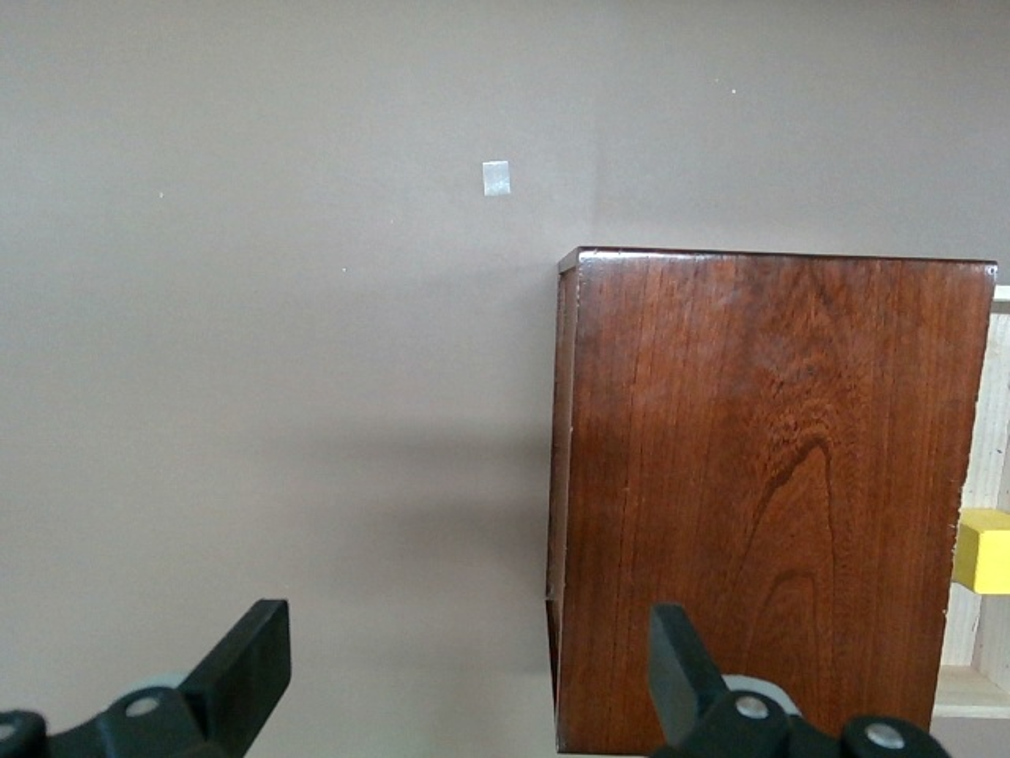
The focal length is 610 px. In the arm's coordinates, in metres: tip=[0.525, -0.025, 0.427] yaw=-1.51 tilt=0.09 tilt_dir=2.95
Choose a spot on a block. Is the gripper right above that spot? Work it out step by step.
Block: pixel (983, 529)
Where the gripper would land: (509, 372)
Gap right in the image ≈ 0.347 m
Gap up in the image ≈ -0.094 m
Image right, in the arm's axes = (cos(yaw), sin(yaw)) = (cos(-1.51), sin(-1.51)) = (0.061, -0.998)
Image up, in the arm's axes = (-sin(yaw), cos(yaw)) = (0.998, 0.061)
Move = gap right * image right + gap up * image up = 0.347 * (0.061, -0.998) + (-0.094) * (0.998, 0.061) = (-0.073, -0.352) m
Goal = tip + move = (0.525, -0.025) + (-0.073, -0.352) = (0.452, -0.377) m
Distance to move = sqrt((-0.073)^2 + (-0.352)^2) = 0.359 m
Lined up (within 0.02 m)? 0.359 >= 0.02, so no
